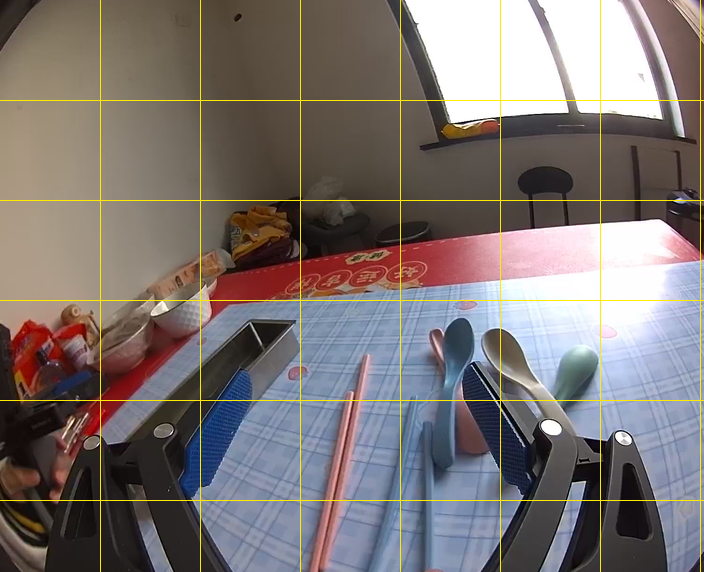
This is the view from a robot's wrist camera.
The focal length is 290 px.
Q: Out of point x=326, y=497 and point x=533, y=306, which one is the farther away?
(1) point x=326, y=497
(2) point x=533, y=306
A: 2
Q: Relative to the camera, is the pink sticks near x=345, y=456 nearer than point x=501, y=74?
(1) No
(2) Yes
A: 2
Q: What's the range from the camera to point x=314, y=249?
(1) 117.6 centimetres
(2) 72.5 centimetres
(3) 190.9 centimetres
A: 1
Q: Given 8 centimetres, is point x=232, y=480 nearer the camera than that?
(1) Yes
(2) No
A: 2
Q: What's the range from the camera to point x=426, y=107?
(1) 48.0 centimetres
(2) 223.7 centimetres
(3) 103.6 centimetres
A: 3
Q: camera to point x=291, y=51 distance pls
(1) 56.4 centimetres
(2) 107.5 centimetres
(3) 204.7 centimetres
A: 2
